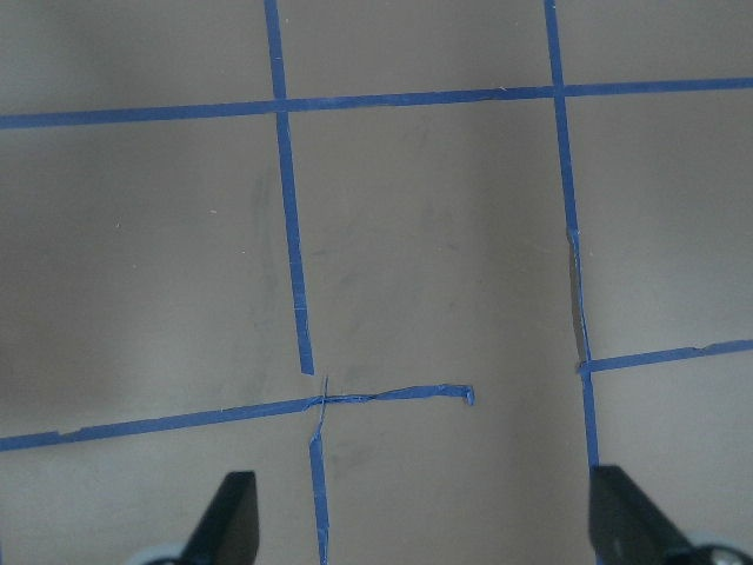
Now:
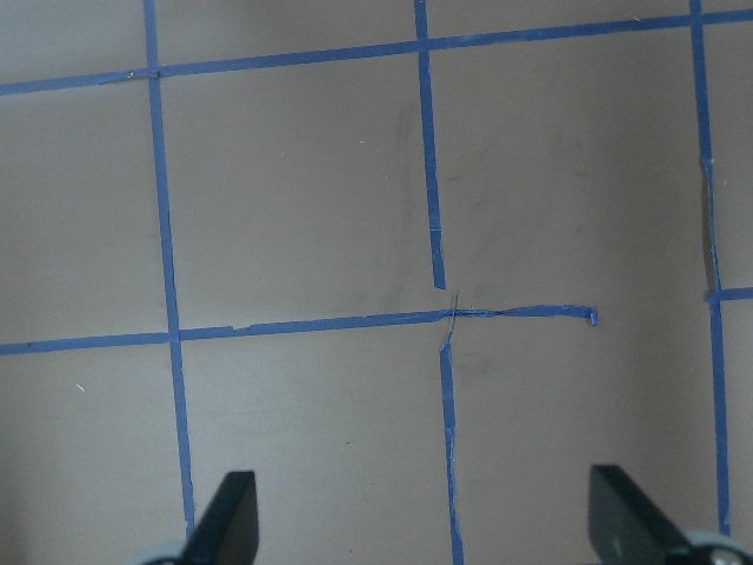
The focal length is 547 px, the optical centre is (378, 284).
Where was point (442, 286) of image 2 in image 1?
[310, 371]
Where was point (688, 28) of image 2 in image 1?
[552, 100]
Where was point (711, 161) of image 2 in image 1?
[577, 233]
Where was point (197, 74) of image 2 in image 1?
[6, 129]
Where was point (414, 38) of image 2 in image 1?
[271, 97]
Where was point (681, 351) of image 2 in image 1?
[557, 425]
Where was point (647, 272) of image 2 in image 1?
[521, 346]
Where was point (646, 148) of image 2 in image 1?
[516, 220]
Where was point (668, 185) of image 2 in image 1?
[538, 257]
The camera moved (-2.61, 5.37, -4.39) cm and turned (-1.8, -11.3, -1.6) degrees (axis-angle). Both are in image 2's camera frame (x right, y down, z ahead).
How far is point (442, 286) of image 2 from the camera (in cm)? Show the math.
Match in image 1: (310, 371)
Lens distortion: small
Without the rotation = (310, 371) rotated by (1.8, 11.3, 1.6) degrees = (416, 353)
Disparity in y = 353 - 286 = 67 px
Pixels from centre = 353 - 284 = 69 px
Depth = (focal length * move down - pixels from centre * move ahead) / disparity = (547 * 5.37 - 69 * (-4.39)) / 67 = (2937.39 - (-302.91)) / 67 = 3240.3 / 67 = 48.4 cm
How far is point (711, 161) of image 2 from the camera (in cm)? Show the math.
Match in image 1: (577, 233)
Lens distortion: small
Without the rotation = (577, 233) rotated by (1.8, 11.3, 1.6) degrees = (713, 217)
Disparity in y = 217 - 161 = 56 px
Pixels from centre = 217 - 284 = -67 px
Depth = (focal length * move down - pixels from centre * move ahead) / disparity = (547 * 5.37 - (-67) * (-4.39)) / 56 = (2937.39 - 294.13) / 56 = 2643.26 / 56 = 47.2 cm
